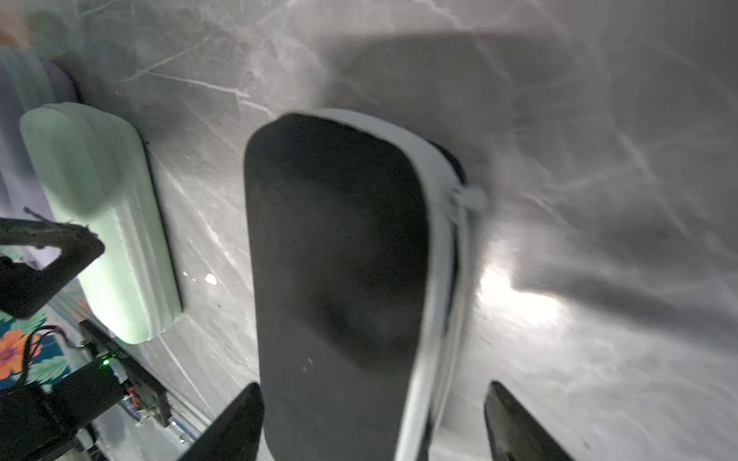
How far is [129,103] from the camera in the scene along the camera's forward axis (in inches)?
8.07

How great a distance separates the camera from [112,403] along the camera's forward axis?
15.86 inches

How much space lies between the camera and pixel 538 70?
0.095m

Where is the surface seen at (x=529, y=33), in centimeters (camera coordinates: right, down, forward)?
(4.9, -5.7, 9.2)

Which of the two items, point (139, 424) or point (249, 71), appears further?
point (139, 424)

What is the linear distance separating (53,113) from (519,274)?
0.285 meters

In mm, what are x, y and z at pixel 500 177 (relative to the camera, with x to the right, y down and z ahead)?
(48, -18, 110)

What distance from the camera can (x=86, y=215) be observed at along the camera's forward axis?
19.9 centimetres

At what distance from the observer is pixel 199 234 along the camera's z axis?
21.8 cm

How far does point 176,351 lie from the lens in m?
0.318

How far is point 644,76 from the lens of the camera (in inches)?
3.31

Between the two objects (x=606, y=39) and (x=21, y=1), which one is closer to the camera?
(x=606, y=39)

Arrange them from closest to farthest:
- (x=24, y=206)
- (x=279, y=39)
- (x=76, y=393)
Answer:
(x=279, y=39), (x=24, y=206), (x=76, y=393)

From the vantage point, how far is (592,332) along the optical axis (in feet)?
0.374

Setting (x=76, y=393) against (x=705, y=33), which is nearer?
(x=705, y=33)

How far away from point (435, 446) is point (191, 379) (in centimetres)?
27.6

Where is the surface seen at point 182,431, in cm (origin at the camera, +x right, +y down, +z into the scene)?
(-24.2, 24.4, 38.9)

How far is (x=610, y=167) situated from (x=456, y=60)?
0.193 feet

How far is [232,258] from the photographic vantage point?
0.682 ft

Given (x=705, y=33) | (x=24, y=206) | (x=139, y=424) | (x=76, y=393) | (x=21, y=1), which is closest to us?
(x=705, y=33)

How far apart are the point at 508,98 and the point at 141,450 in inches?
30.78

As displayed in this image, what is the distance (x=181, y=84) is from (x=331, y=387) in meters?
0.177

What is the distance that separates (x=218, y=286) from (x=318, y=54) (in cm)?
17.8
